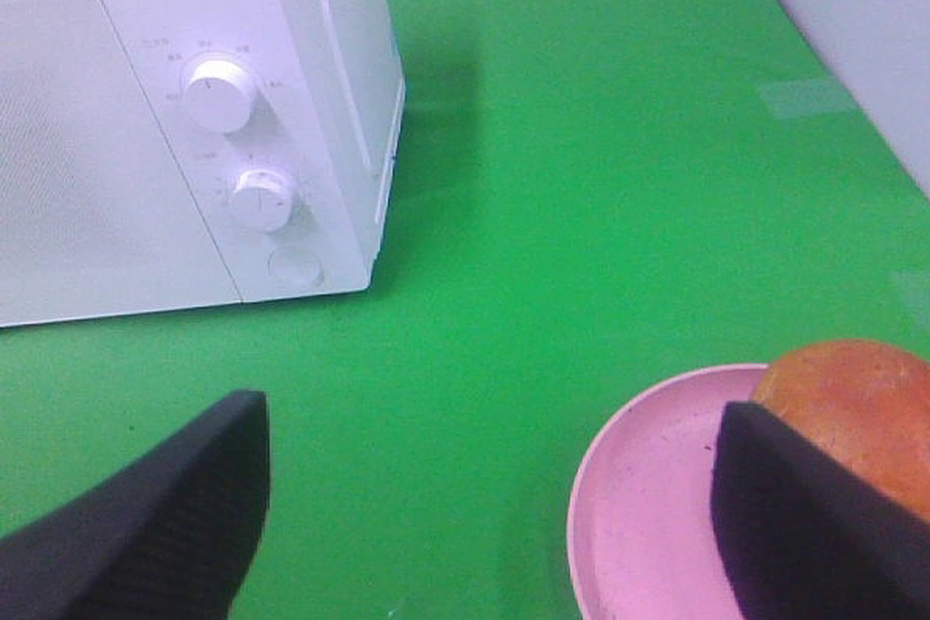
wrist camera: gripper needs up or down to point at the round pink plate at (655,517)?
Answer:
down
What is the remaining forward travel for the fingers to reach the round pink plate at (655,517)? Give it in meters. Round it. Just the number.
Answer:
0.22
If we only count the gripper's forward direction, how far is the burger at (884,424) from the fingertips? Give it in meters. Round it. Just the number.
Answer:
0.15
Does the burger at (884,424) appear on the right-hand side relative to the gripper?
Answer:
Yes
